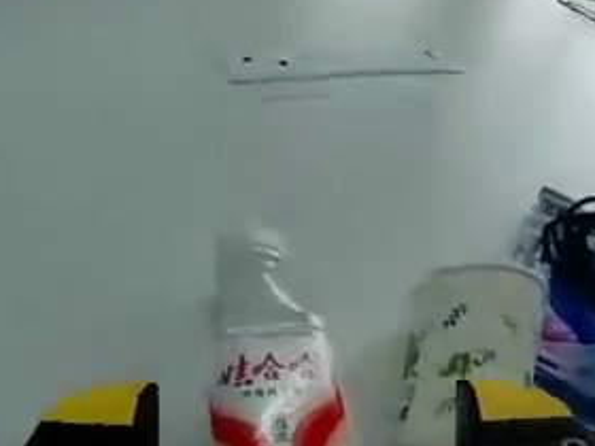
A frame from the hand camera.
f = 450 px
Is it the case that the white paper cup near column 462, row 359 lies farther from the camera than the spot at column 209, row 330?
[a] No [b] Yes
[a] No

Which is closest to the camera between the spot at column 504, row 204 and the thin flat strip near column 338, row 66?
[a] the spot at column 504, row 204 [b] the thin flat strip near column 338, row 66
[a] the spot at column 504, row 204

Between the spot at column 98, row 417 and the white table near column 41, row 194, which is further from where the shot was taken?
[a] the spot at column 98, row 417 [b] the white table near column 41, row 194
[b] the white table near column 41, row 194

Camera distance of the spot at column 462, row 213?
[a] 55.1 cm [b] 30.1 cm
[b] 30.1 cm

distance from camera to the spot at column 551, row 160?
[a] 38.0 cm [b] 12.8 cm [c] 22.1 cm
[a] 38.0 cm

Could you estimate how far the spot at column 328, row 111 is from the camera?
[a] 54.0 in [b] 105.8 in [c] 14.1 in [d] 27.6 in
[c] 14.1 in

